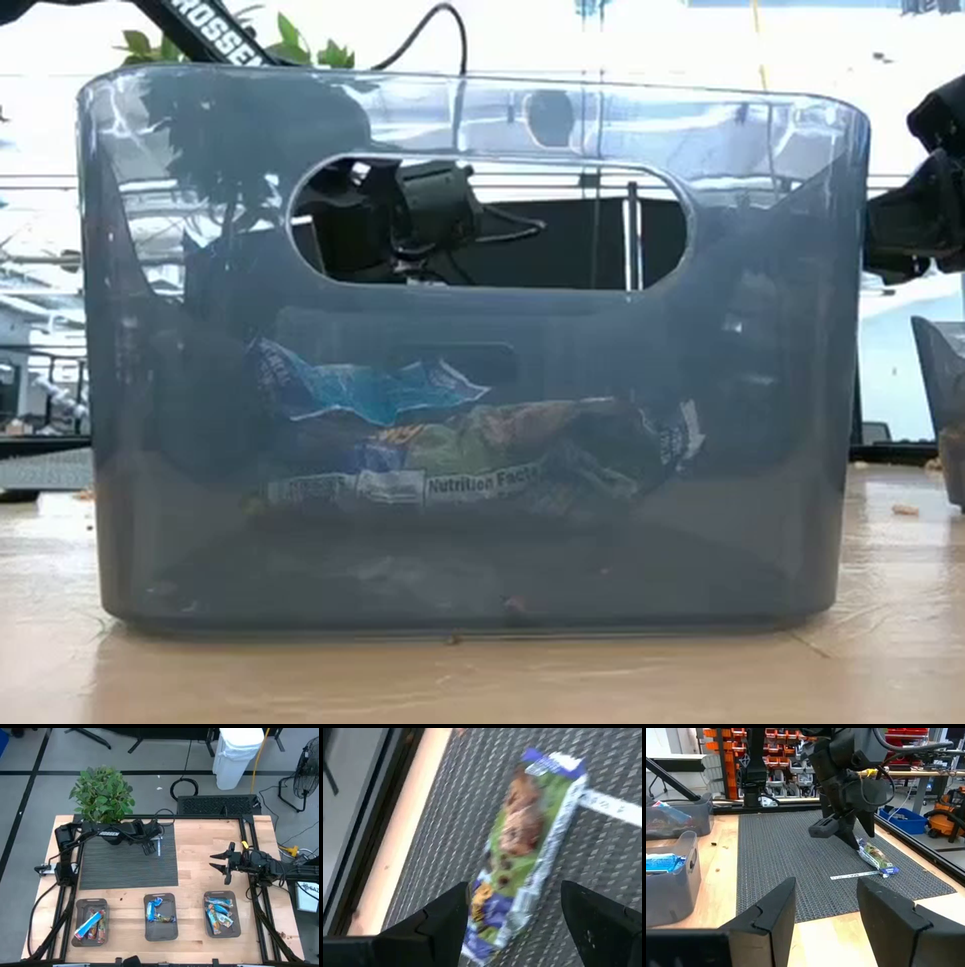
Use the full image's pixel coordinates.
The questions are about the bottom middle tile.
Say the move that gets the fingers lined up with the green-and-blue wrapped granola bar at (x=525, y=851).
0.7 centimetres to the right, 1.4 centimetres up
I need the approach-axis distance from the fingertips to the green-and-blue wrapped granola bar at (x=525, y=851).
1.6 centimetres
